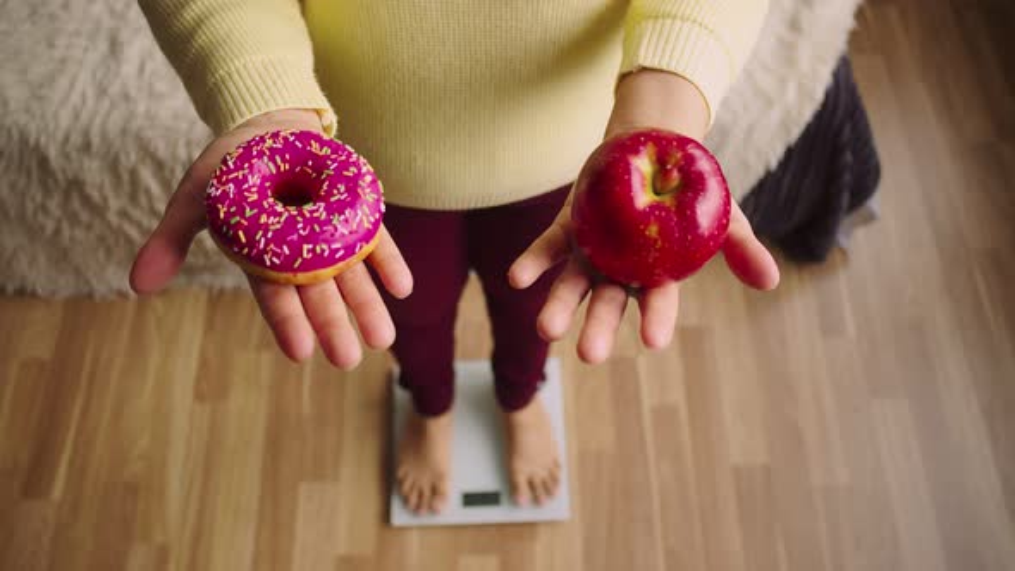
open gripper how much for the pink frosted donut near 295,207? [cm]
The pink frosted donut near 295,207: about 8.7 cm.
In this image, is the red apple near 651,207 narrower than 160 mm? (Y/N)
Y
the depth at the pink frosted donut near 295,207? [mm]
Roughly 621 mm.
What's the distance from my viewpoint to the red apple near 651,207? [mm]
It's roughly 600 mm from the lens.
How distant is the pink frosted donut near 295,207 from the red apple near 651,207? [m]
Close to 0.181 m.
